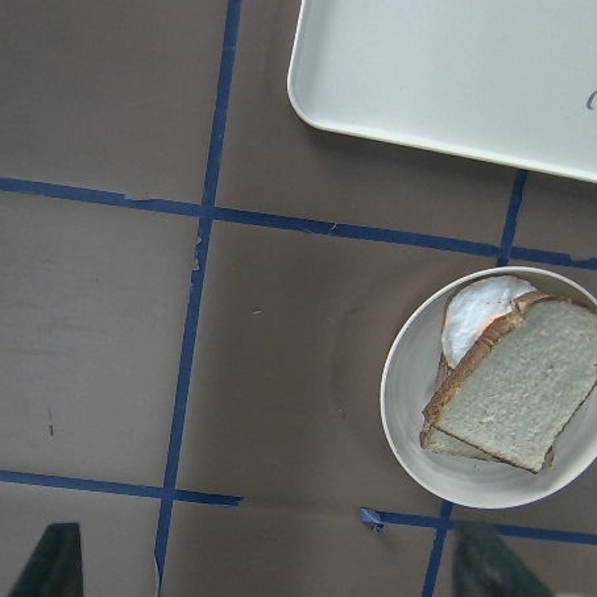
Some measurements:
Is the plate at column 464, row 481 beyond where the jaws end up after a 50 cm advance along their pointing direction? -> Nope
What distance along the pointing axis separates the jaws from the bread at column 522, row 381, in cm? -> 30.7
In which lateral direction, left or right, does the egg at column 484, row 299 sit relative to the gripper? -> right
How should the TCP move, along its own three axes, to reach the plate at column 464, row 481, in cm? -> right: 19.8, down: 11.7, forward: 34.2
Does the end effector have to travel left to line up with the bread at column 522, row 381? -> Nope
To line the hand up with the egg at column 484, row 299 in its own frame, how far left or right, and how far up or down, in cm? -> right: 19.6, up: 3.9
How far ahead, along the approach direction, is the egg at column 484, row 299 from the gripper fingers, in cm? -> 31.6
